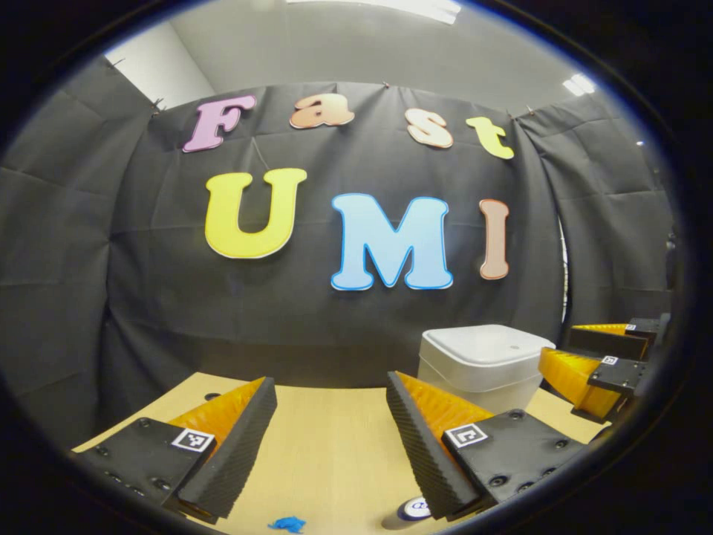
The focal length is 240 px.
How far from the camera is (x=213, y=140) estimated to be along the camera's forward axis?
676 millimetres

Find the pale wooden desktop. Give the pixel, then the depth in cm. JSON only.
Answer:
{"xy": [327, 438], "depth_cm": 41.4}

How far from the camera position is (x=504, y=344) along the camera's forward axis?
355 mm

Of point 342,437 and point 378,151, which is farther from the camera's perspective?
point 378,151

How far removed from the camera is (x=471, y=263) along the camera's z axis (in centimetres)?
70.0

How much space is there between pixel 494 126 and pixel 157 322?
5.222 ft

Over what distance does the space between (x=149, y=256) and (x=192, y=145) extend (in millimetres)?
533

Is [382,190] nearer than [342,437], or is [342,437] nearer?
[342,437]

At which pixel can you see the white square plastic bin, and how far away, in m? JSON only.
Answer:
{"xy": [483, 364], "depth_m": 0.282}

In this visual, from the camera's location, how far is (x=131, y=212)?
607 mm

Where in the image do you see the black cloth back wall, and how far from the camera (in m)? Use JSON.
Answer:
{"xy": [148, 282], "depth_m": 0.616}

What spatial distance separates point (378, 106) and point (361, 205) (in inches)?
19.23

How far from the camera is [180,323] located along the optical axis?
0.63m

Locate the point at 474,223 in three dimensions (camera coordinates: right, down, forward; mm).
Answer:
(394, -166, 709)

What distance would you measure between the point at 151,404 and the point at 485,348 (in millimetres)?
823

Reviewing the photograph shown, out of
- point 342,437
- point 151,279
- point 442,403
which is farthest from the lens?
point 151,279

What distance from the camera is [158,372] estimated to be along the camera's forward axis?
0.60 meters

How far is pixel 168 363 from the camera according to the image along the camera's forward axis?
0.61m

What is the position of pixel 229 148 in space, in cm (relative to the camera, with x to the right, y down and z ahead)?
(-44.7, -50.4, 67.9)

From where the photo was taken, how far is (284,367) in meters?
0.67
